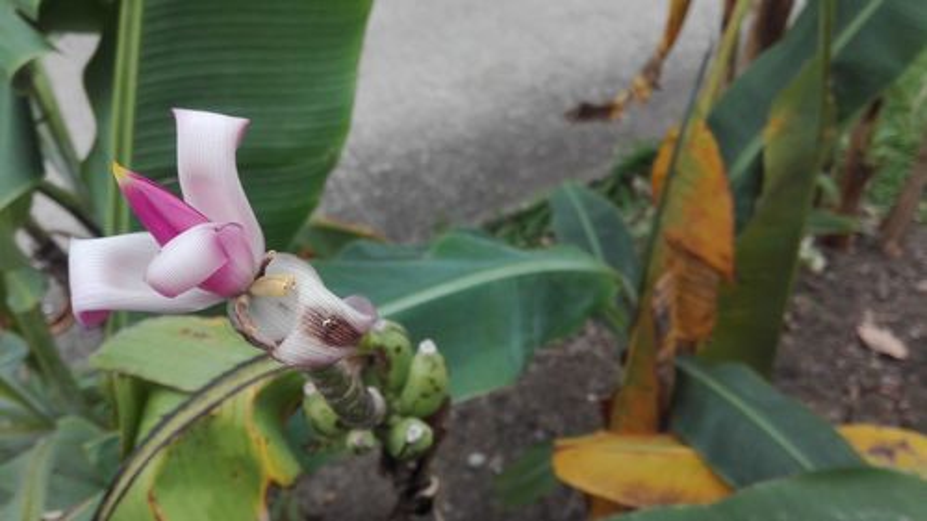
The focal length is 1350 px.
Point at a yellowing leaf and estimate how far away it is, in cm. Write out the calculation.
Position in the image: (677, 275)
Opposite edges: (640, 431), (707, 127)
Apparent size = √((707 − 640)² + (431 − 127)²) = 311 px
True size ≈ 29.6 cm
Depth = focal length × true size / apparent size = 1350 × 29.6 / 311 = 128.5 cm
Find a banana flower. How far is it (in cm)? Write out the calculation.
Position in the image: (210, 258)
Opposite edges: (114, 173), (358, 340)
Apparent size = √((358 − 114)² + (340 − 173)²) = 296 px
True size ≈ 16.0 cm
Depth = focal length × true size / apparent size = 1350 × 16.0 / 296 = 73.0 cm
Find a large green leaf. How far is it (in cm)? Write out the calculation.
Position in the image: (774, 227)
Opposite edges: (740, 360), (818, 60)
Apparent size = √((818 − 740)² + (360 − 60)²) = 310 px
True size ≈ 29.3 cm
Depth = focal length × true size / apparent size = 1350 × 29.3 / 310 = 127.6 cm
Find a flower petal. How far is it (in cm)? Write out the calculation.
Position in the image: (215, 171)
Opposite edges: (190, 110), (256, 262)
Apparent size = √((256 − 190)² + (262 − 110)²) = 166 px
True size ≈ 9.0 cm
Depth = focal length × true size / apparent size = 1350 × 9.0 / 166 = 73.2 cm
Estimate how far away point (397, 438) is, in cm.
99.0
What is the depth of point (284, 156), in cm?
118.8
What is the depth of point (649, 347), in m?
1.316
